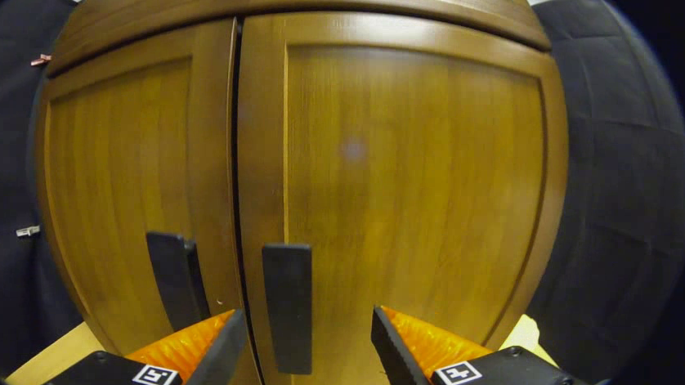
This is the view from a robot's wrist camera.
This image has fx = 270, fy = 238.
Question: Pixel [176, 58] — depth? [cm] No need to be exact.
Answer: Around 15 centimeters.

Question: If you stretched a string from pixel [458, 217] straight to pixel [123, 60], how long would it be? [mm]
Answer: Just about 333 millimeters.

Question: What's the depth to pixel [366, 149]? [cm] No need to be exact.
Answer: Somewhere near 18 centimeters.

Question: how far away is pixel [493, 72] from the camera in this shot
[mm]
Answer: 174 millimeters.

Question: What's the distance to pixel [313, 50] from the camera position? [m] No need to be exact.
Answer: Depth: 0.16 meters.

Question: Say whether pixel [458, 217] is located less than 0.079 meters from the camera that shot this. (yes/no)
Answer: no

